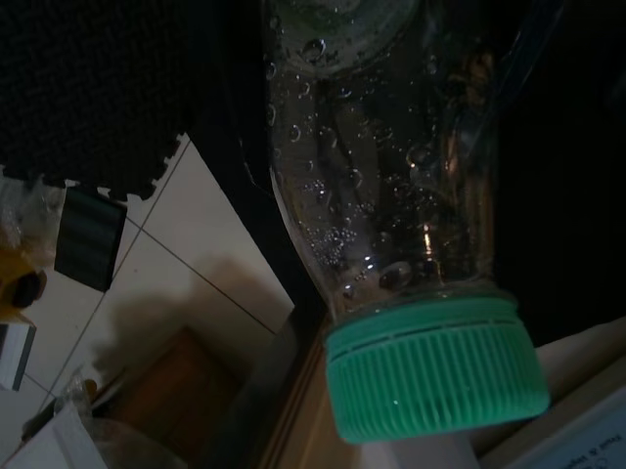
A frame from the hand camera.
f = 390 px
Operator: Does the gap between the lens and pixel <101, 289> exceed 200 cm? Return a boolean.
Robot: false
Operator: Give the 3D distance separating pixel <255, 257> and pixel <175, 165>. Give it in cm.
Robot: 25.2 cm
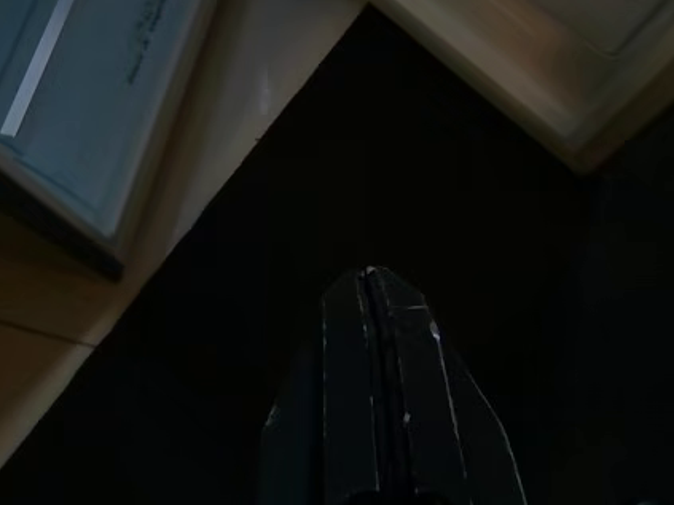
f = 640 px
Operator: Does the gap between the lens and pixel <346, 317> exceed 5 cm? Return a boolean.
Robot: true
Operator: Give the 3D distance separating pixel <80, 53> and pixel <306, 72>. Give it in cm.
Robot: 33.9 cm
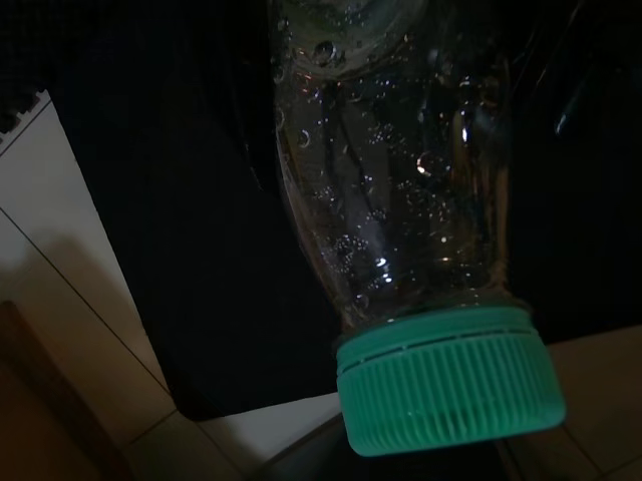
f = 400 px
Operator: Does the gap between the lens and pixel <546, 365> exceed 10 cm? Return a boolean.
Robot: false
Operator: Give the 3D distance separating pixel <75, 287> and pixel <18, 28>. Give it in cm.
Robot: 46.8 cm
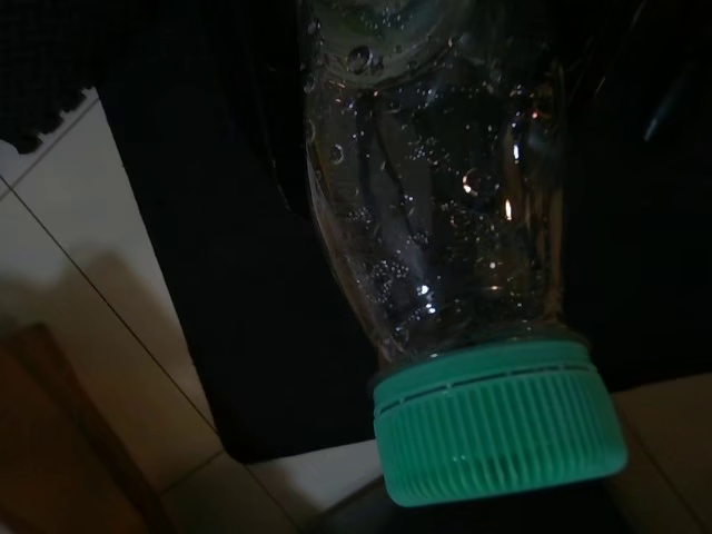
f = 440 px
Operator: Does the gap between the lens and pixel <70, 88> exceed 100 cm? Return a boolean.
Robot: false
Operator: Give the 3D distance separating pixel <70, 88> and pixel <195, 446>. Give it in cm.
Robot: 65.7 cm
